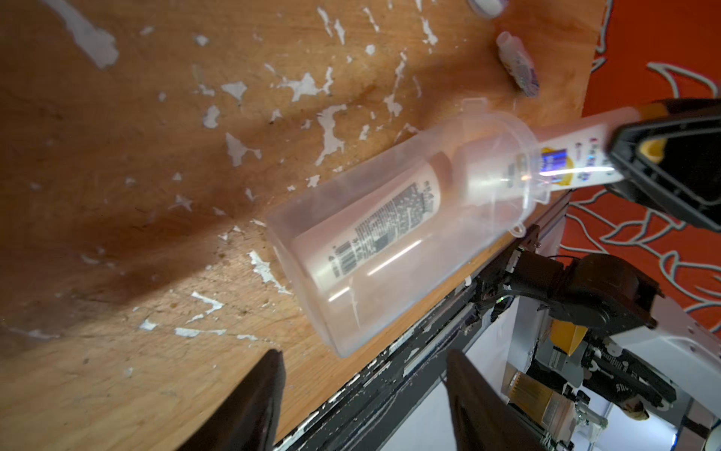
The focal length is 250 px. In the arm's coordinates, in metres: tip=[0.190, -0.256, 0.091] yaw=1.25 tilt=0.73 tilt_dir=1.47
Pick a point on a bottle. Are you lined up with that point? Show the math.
Bottle: pixel (585, 137)
Going straight down, the gripper lands at: (281, 278)
Error right in the image ≈ 0.159 m
Error up in the image ≈ 0.073 m
Image right, in the arm's axes = (cos(yaw), sin(yaw)) = (cos(1.25), sin(1.25)) = (0.315, 0.949)
Image up, in the arm's axes = (-sin(yaw), cos(yaw)) = (-0.949, 0.315)
Move = error right * image right + error up * image up = 0.159 * (0.315, 0.949) + 0.073 * (-0.949, 0.315) = (-0.019, 0.174) m
New position = tip + move = (0.190, -0.256) + (-0.019, 0.174) = (0.171, -0.082) m
Distance to move = sqrt((-0.019)^2 + 0.174^2) = 0.175 m
Lined up (within 0.02 m)? 0.175 >= 0.02, so no
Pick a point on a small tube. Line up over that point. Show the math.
Small tube: pixel (516, 64)
Going straight down, the gripper lands at: (281, 278)
Error right in the image ≈ 0.240 m
Error up in the image ≈ 0.131 m
Image right, in the arm's axes = (cos(yaw), sin(yaw)) = (cos(1.25), sin(1.25)) = (0.315, 0.949)
Image up, in the arm's axes = (-sin(yaw), cos(yaw)) = (-0.949, 0.315)
Move = error right * image right + error up * image up = 0.240 * (0.315, 0.949) + 0.131 * (-0.949, 0.315) = (-0.049, 0.269) m
New position = tip + move = (0.190, -0.256) + (-0.049, 0.269) = (0.141, 0.013) m
Distance to move = sqrt((-0.049)^2 + 0.269^2) = 0.273 m
Lined up before the move (within 0.02 m)? 0.273 >= 0.02, so no
